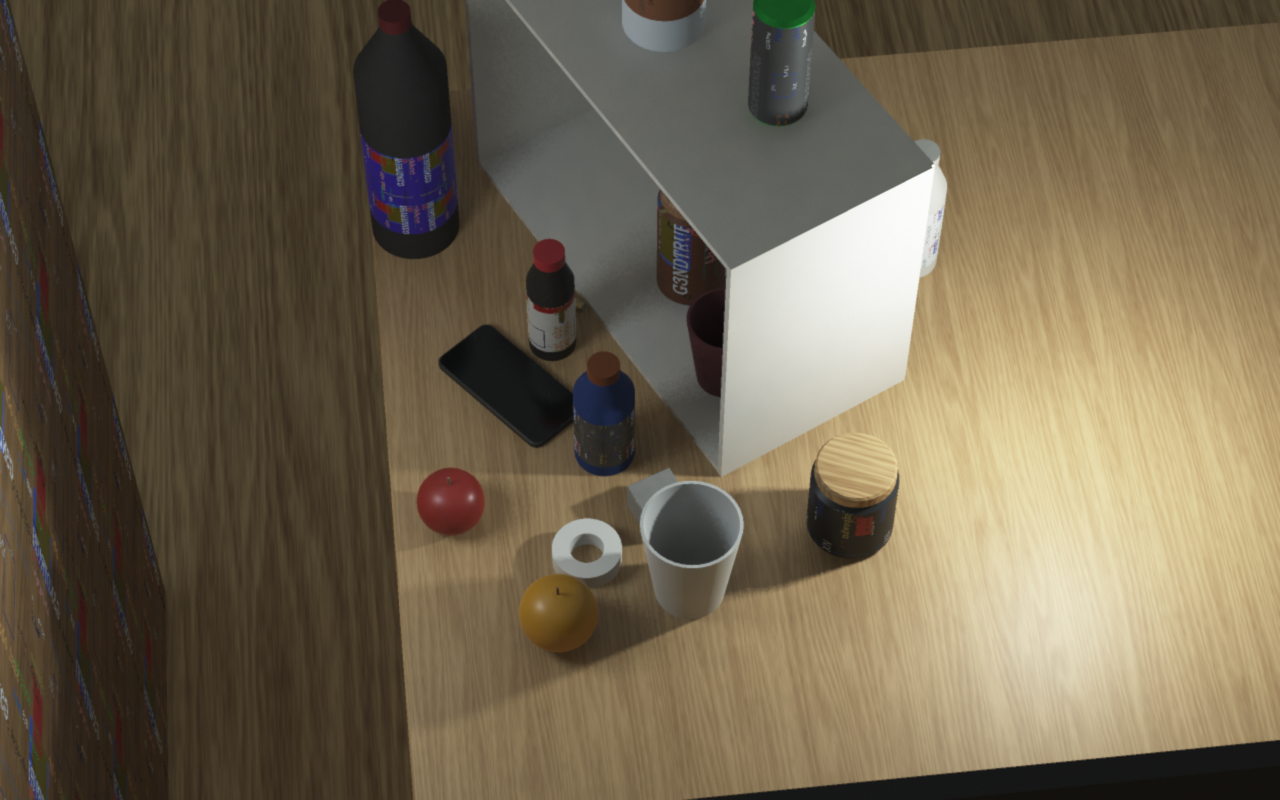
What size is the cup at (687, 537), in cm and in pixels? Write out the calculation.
Real size ≈ 12.5 cm
Endpoints: (666, 610), (704, 482)
Size in the image = √((704 - 666)² + (610 - 482)²) = 134 px
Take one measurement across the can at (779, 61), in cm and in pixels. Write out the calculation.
Real size ≈ 5.2 cm
Endpoints: (750, 60), (810, 63)
Size in the image = √((810 - 750)² + (63 - 60)²) = 60 px
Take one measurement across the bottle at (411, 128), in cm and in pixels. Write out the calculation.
Real size ≈ 8.6 cm
Endpoints: (361, 134), (451, 124)
Size in the image = √((451 - 361)² + (134 - 124)²) = 91 px
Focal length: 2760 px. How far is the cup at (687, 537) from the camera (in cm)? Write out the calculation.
Distance from the camera = focal length · real size / size in the image = 2760 · 12.5 / 134 = 257.5 cm
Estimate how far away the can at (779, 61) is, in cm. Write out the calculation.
Distance from the camera = focal length · real size / size in the image = 2760 · 5.2 / 60 = 239.2 cm
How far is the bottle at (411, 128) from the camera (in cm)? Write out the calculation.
Distance from the camera = focal length · real size / size in the image = 2760 · 8.6 / 91 = 260.8 cm
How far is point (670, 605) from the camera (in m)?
2.498
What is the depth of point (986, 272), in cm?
274.5
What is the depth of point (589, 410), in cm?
252.4
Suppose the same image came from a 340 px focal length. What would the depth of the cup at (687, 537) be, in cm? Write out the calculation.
Distance from the camera = focal length · real size / size in the image = 340 · 12.5 / 134 = 31.7 cm
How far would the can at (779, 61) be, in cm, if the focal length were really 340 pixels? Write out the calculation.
Distance from the camera = focal length · real size / size in the image = 340 · 5.2 / 60 = 29.5 cm
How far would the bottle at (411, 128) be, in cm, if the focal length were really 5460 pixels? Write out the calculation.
Distance from the camera = focal length · real size / size in the image = 5460 · 8.6 / 91 = 516.0 cm
